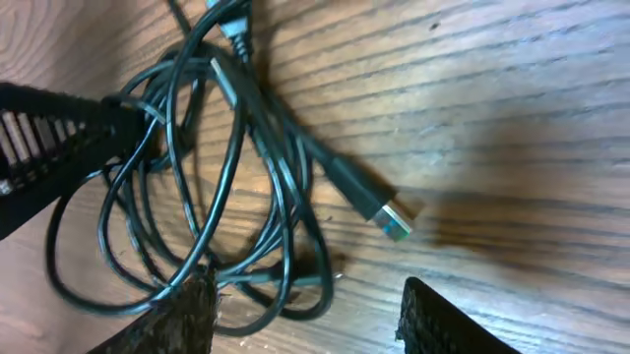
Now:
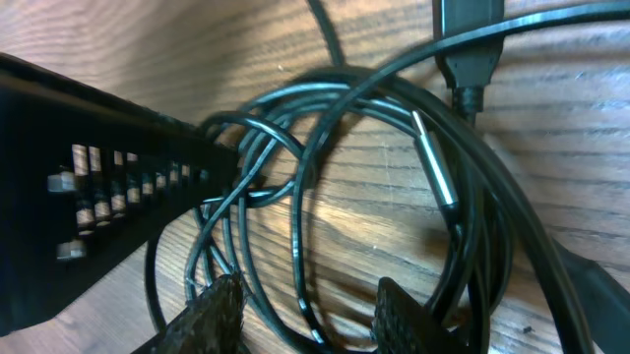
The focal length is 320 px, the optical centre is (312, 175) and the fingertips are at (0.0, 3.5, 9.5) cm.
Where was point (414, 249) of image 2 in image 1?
[258, 181]
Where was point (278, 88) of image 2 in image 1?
[146, 71]
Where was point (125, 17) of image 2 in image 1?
[39, 47]
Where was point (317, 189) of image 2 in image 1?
[194, 155]
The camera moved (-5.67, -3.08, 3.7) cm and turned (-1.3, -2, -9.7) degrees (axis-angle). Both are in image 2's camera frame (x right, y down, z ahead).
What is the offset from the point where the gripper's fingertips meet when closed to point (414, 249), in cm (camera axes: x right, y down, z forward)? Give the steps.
In image 1: (258, 181)
Lens distortion: small
Without the rotation = (258, 181) rotated by (1.3, 2, 9.7) degrees = (270, 166)
Parallax in x = 270 − 414 = -144 px
Pixels from centre = 270 − 312 = -42 px
Depth = (focal length × move right − pixels from centre × move ahead) / parallax = (320 × (-5.67) − (-42) × 3.7) / (-144) = (-1814.4 − (-155.4)) / (-144) = -1659 / (-144) = 11.5 cm
Right of the camera = (x − centre x) × depth / focal length = (414 − 312) × 11.5 / 320 = 3.7 cm
Down from the camera = (y − centre y) × depth / focal length = (249 − 175) × 11.5 / 320 = 2.7 cm
Offset = (right, down, depth) − fingertips = (3.7, 2.7, 11.5) − (0.0, 3.5, 9.5) = (3.7, -0.8, 2.0) cm
Would the fingertips close on that exact spot? no
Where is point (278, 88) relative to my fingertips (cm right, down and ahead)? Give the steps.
In image 1: (146, 71)
Lens distortion: small
Without the rotation = (146, 71) rotated by (1.3, 2, 9.7) degrees = (179, 39)
Parallax in x = 179 − 278 = -99 px
Pixels from centre = 179 − 312 = -133 px
Depth = (focal length × move right − pixels from centre × move ahead) / parallax = (320 × (-5.67) − (-133) × 3.7) / (-99) = (-1814.4 − (-492.1)) / (-99) = -1322.3 / (-99) = 13.4 cm
Right of the camera = (x − centre x) × depth / focal length = (278 − 312) × 13.4 / 320 = -1.4 cm
Down from the camera = (y − centre y) × depth / focal length = (88 − 175) × 13.4 / 320 = -3.6 cm
Offset = (right, down, depth) − fingertips = (-1.4, -3.6, 13.4) − (0.0, 3.5, 9.5) = (-1.4, -7.1, 3.9) cm
Would the fingertips close on that exact spot? no
